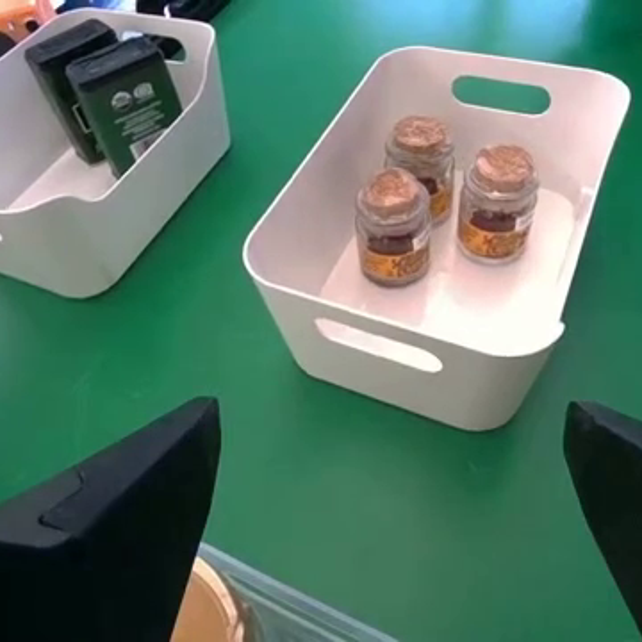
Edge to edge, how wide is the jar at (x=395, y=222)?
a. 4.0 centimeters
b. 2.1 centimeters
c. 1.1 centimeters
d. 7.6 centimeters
a. 4.0 centimeters

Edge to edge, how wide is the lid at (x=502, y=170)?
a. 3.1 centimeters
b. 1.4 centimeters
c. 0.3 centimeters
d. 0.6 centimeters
a. 3.1 centimeters

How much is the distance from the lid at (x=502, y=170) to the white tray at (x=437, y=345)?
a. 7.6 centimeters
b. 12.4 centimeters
b. 12.4 centimeters

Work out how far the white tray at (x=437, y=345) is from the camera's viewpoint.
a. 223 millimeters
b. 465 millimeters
a. 223 millimeters

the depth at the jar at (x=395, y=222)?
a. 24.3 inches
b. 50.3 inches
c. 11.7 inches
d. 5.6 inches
c. 11.7 inches

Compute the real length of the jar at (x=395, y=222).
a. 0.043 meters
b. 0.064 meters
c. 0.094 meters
b. 0.064 meters

